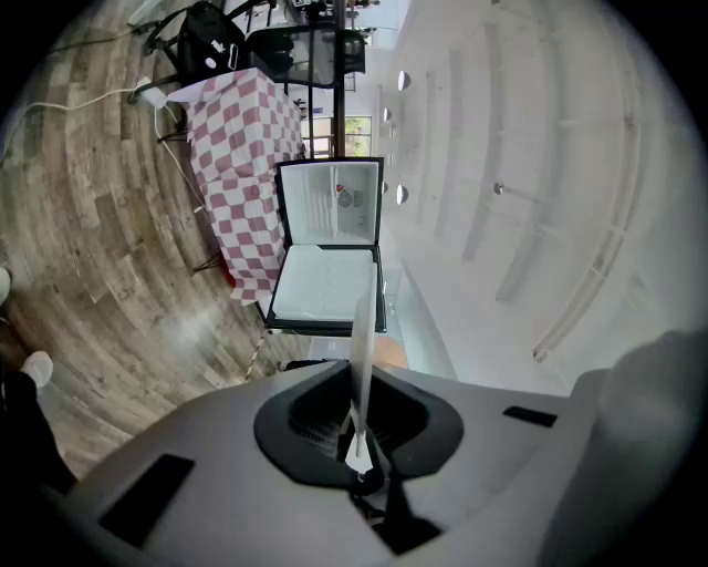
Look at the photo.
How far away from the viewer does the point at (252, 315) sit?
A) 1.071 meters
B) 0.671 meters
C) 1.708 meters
C)
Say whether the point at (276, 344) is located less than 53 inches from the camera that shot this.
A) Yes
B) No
B)
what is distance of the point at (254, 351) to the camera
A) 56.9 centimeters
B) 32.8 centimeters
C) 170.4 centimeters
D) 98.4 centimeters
C)
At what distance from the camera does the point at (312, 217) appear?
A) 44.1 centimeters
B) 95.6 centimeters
B)
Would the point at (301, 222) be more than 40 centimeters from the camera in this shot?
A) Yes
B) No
A)
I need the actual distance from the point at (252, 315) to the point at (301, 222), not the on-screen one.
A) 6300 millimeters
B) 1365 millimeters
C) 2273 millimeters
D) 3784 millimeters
B)
